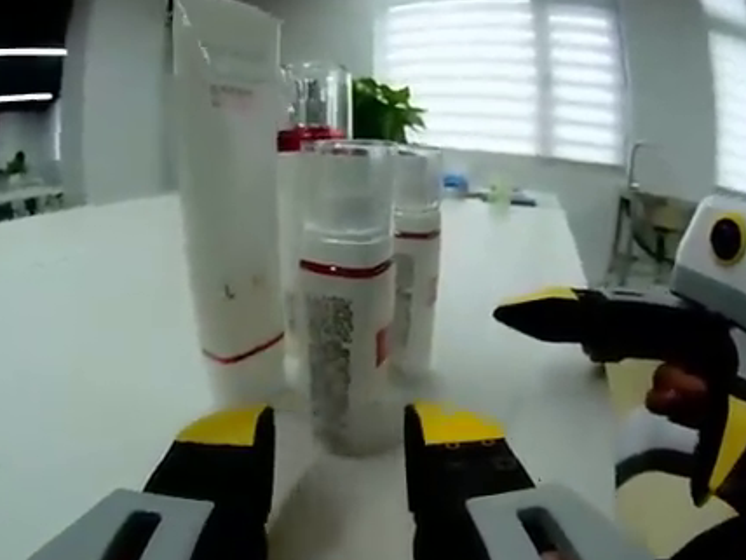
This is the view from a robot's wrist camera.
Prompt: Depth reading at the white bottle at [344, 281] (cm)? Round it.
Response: 12

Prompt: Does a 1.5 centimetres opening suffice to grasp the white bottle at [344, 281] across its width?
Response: No

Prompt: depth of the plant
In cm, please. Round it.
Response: 93

